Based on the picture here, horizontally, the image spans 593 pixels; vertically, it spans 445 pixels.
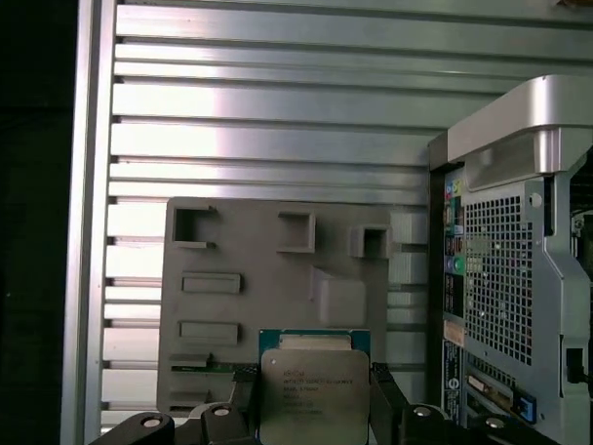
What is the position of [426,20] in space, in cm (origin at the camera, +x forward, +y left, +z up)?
(40.2, -13.4, 20.8)

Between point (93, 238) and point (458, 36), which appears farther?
point (458, 36)

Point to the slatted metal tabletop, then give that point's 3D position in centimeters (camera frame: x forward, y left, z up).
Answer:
(273, 108), at (38.8, 2.3, 11.3)

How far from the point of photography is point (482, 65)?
404 millimetres

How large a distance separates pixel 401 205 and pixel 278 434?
0.286 meters

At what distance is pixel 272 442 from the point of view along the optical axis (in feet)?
0.484

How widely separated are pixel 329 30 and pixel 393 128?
119 millimetres

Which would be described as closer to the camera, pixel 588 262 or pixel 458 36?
pixel 588 262

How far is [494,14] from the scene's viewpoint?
0.406m

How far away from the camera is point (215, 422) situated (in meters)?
0.102

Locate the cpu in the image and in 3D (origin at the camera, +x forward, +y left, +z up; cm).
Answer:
(311, 396), at (14.9, -0.6, -6.8)

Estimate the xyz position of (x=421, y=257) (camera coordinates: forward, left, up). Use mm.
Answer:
(389, -125, -35)

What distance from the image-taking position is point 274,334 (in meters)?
0.157

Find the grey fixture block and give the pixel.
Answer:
[273,283]

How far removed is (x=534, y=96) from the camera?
0.757 feet

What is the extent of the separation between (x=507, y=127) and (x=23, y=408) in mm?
1470

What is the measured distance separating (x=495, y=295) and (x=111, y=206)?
0.347m

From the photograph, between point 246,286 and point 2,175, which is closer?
point 246,286

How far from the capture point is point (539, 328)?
0.781ft

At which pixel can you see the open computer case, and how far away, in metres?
(506, 275), 0.275 metres

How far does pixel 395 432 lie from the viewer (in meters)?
0.113
